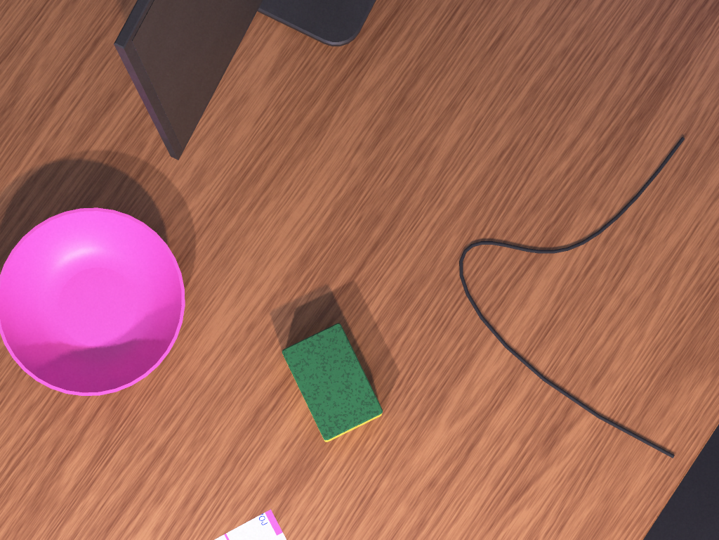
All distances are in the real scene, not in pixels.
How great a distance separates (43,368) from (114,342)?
0.072 m

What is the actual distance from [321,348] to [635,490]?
320mm

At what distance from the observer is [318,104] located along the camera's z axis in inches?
61.64

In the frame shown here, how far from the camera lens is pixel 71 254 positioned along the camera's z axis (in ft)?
5.029

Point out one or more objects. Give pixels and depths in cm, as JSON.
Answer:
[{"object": "bowl", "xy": [90, 301], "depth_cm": 153.2}]

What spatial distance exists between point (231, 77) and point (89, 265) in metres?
0.226

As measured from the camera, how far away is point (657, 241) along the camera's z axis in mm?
1547

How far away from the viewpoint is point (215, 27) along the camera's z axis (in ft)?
4.430

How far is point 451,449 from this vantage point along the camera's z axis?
151.7cm

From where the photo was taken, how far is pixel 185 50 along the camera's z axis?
1.285 metres

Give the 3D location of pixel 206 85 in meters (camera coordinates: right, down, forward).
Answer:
(-0.134, -0.161, 1.423)

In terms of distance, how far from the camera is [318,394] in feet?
4.877

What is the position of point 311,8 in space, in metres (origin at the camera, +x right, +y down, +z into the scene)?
(-0.046, -0.252, 1.569)

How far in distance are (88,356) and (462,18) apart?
48.2 centimetres

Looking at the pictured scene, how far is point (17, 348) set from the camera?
4.897 feet
